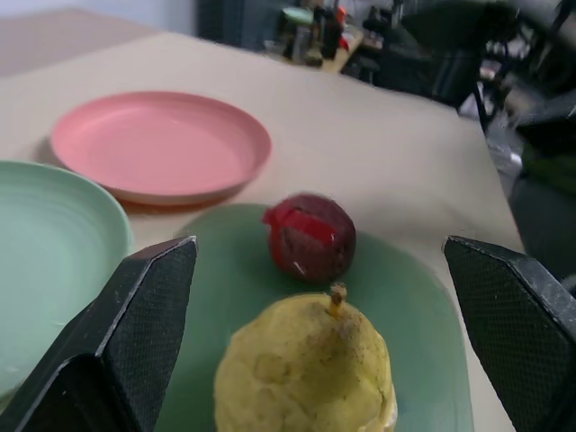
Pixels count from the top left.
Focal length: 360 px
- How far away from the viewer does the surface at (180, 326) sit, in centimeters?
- About 8.4 centimeters.
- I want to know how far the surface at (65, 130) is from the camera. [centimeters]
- About 31.0 centimeters.
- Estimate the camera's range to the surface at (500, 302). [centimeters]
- About 7.5 centimeters.
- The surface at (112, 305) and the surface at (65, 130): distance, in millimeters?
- About 310 millimeters.
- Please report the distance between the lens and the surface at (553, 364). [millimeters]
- About 61 millimeters.
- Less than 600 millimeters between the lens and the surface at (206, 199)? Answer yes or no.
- Yes.
